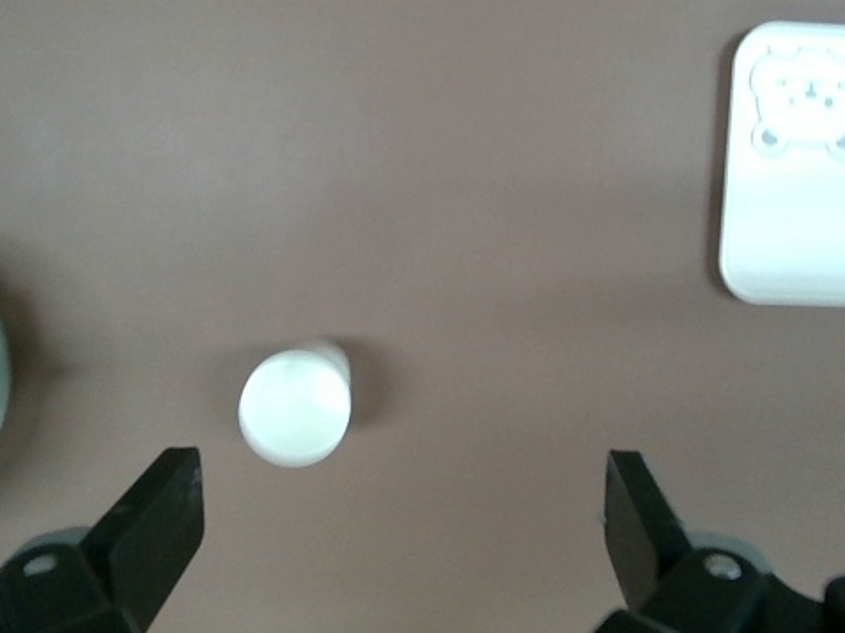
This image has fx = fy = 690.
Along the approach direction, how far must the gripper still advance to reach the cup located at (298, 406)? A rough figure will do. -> 32 centimetres
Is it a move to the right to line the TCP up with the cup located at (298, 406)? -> No
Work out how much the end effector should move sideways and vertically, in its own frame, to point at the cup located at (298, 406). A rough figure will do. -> 10 centimetres left, then 9 centimetres down
